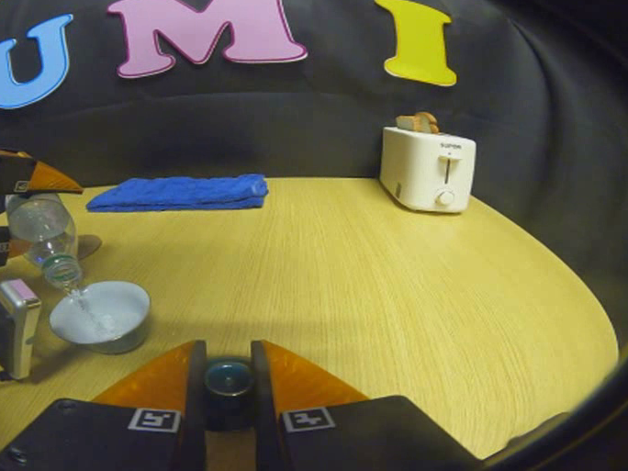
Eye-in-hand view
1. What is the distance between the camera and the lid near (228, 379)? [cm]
10.6 cm
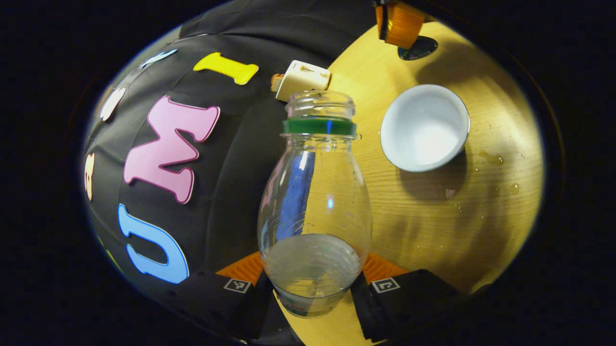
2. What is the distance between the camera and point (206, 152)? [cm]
41.4 cm
